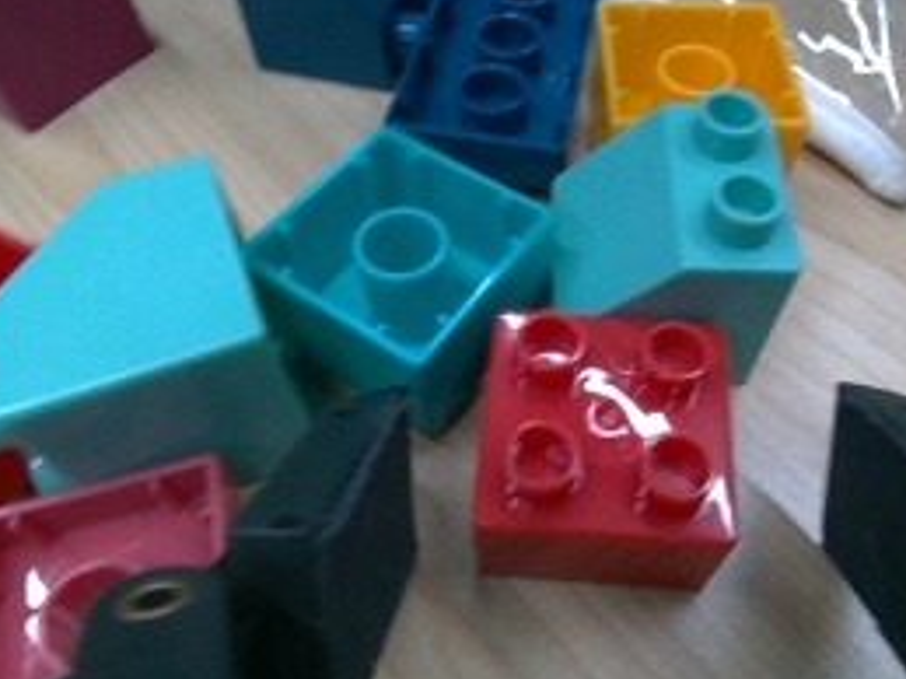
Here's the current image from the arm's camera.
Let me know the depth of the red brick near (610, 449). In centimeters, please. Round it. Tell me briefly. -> The depth of the red brick near (610, 449) is 10 centimeters.
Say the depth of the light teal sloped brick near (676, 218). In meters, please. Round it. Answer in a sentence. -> The distance between the lens and the light teal sloped brick near (676, 218) is 0.10 meters.
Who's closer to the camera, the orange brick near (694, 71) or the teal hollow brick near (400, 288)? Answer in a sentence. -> Of the orange brick near (694, 71) and the teal hollow brick near (400, 288), the shallower in depth is the teal hollow brick.
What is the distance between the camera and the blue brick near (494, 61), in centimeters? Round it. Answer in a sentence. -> The z-distance from the camera to the blue brick near (494, 61) is 14 centimeters.
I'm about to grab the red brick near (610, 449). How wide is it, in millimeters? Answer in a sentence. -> The real width of the red brick near (610, 449) is roughly 31 millimeters.
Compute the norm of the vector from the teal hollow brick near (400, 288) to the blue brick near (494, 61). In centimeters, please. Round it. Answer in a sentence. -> The segment joining the teal hollow brick near (400, 288) and the blue brick near (494, 61) has a length of 6 centimeters.
